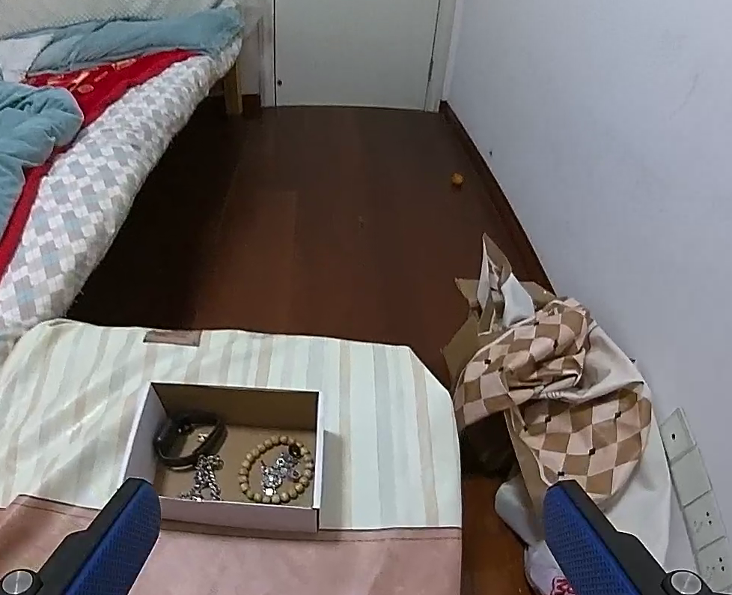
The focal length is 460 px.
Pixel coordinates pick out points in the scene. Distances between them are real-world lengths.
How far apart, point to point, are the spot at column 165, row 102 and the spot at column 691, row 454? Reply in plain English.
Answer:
As the crow flies, the spot at column 165, row 102 to the spot at column 691, row 454 is 1.490 meters.
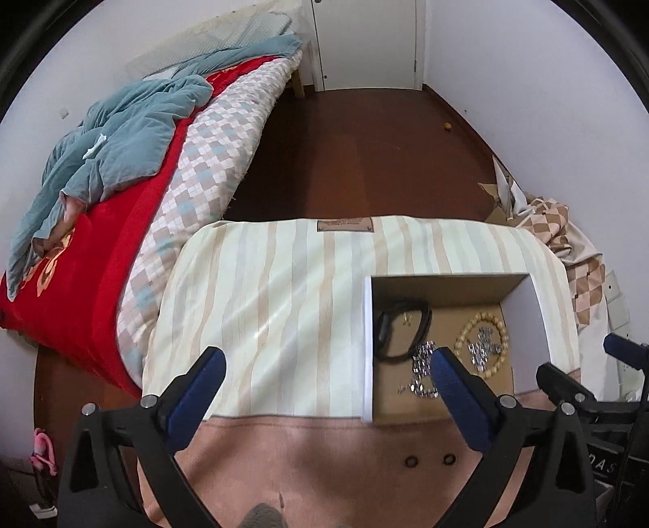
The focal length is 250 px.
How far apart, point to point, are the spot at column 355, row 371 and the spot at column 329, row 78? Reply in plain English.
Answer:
As the crow flies, the spot at column 355, row 371 to the spot at column 329, row 78 is 2.204 meters.
